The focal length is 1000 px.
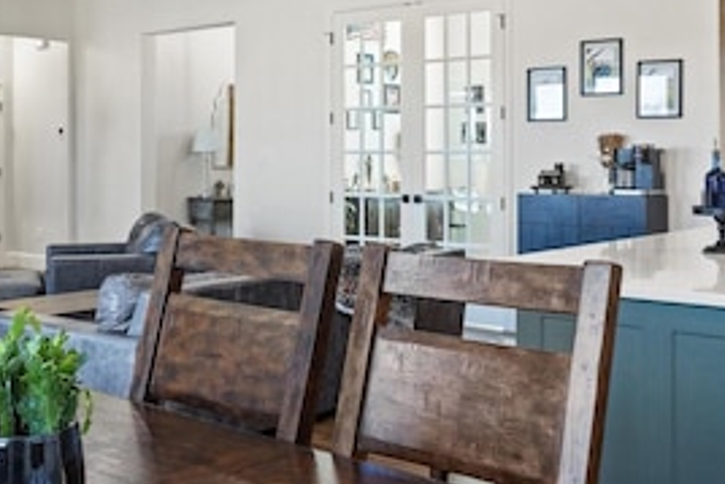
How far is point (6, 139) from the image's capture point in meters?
10.8

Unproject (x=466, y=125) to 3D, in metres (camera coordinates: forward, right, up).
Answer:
(7.33, 0.76, 0.86)

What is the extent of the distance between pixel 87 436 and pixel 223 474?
0.94ft

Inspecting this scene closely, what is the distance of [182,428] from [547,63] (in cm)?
565

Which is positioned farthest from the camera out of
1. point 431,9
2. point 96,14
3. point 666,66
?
point 96,14

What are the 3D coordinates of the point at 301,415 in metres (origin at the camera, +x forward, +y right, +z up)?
(1.56, -0.09, -0.26)

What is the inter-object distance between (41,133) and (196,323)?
9376 mm

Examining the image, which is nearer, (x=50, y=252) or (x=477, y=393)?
(x=477, y=393)

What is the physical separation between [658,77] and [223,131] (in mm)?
5314

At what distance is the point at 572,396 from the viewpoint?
1319mm

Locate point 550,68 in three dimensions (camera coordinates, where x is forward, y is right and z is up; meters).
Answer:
(6.78, 1.28, 1.19)

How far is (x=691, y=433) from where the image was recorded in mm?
2531

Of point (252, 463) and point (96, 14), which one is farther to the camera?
point (96, 14)

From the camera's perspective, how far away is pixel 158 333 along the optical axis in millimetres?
1819

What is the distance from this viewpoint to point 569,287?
1.35 metres

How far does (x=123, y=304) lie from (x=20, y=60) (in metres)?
7.62

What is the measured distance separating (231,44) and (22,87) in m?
2.30

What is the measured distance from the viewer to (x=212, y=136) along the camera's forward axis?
404 inches

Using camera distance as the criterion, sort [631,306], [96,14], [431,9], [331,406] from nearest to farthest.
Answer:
[631,306]
[331,406]
[431,9]
[96,14]

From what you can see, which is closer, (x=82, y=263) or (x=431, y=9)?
(x=82, y=263)

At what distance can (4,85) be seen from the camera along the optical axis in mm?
10735

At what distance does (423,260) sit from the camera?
4.89 feet

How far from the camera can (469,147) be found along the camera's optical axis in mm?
7314
